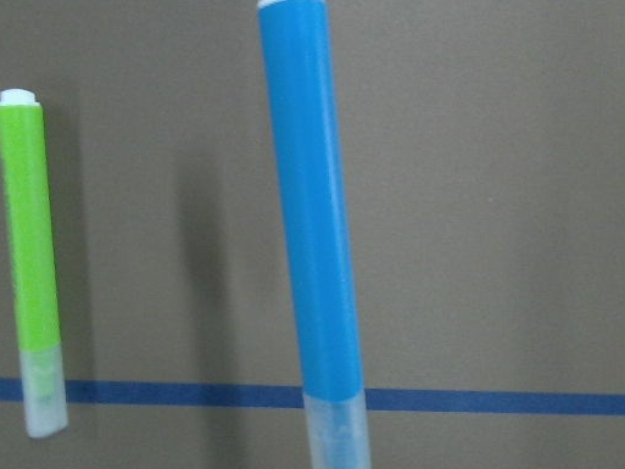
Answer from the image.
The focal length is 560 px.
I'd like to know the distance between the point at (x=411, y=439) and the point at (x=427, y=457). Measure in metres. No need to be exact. roughly 0.01 m
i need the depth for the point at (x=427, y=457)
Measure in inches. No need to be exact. Approximately 10 in.
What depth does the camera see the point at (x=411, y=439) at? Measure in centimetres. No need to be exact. It's 25 cm away.
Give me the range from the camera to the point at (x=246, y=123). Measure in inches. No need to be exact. Looks like 9 in.
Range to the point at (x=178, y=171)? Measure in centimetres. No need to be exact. 22 cm.
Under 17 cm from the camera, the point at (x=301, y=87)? Yes.
